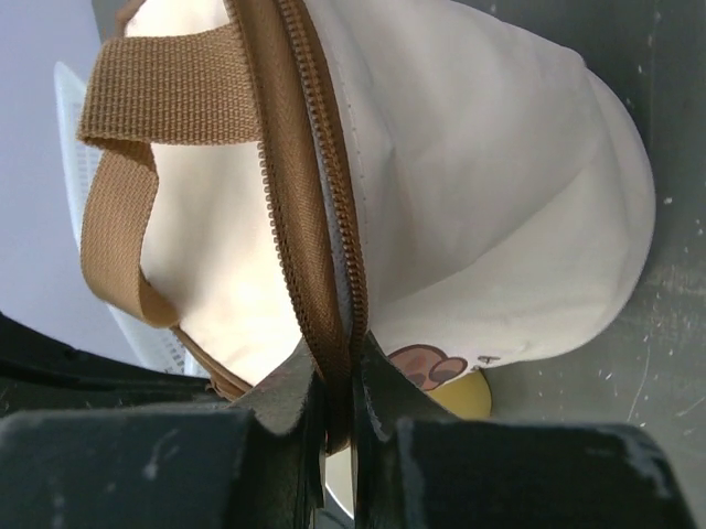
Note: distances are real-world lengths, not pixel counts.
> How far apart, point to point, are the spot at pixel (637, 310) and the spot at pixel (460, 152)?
14.3 centimeters
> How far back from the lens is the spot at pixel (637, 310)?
20.9 centimeters
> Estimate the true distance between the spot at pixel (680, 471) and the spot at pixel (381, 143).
22.8 centimeters
